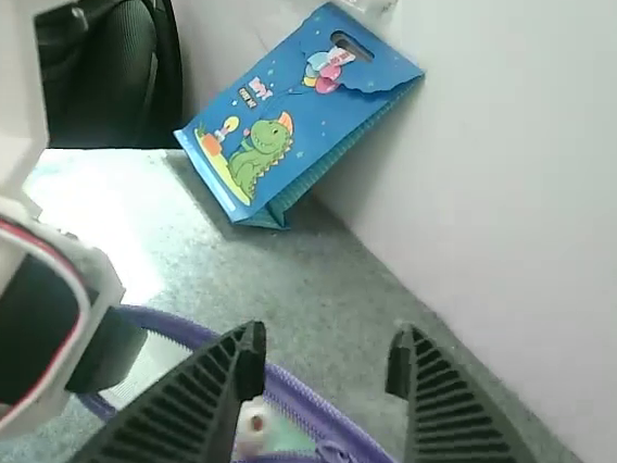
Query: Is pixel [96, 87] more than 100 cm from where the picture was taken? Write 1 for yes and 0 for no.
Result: 0
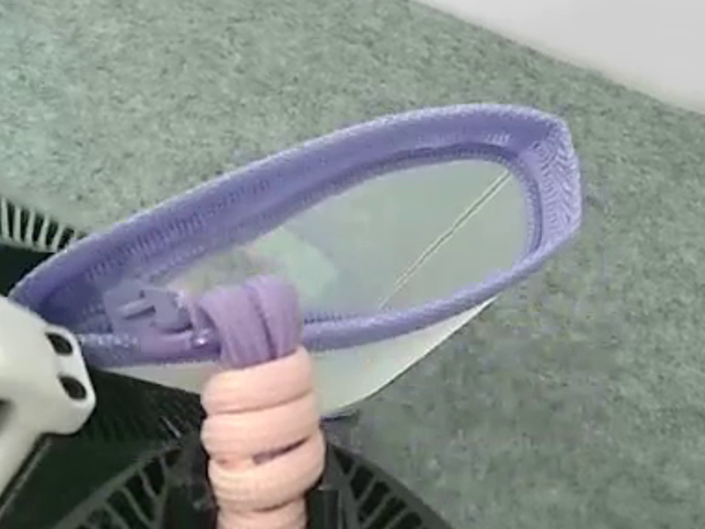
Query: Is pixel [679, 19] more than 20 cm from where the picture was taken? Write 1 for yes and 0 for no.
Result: 1
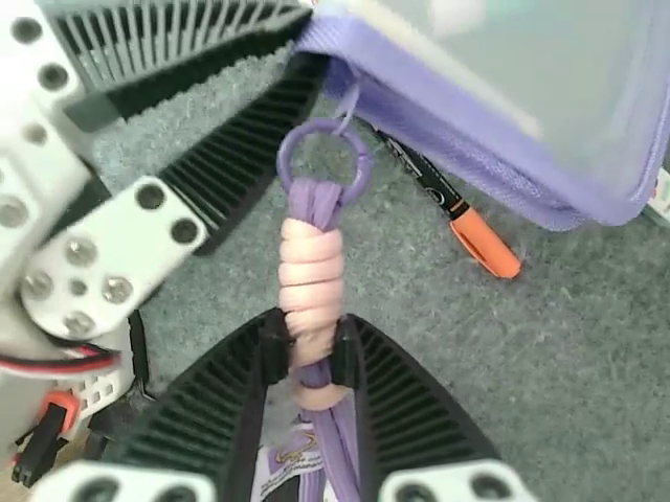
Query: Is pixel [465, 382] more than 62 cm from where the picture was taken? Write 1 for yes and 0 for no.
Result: 0
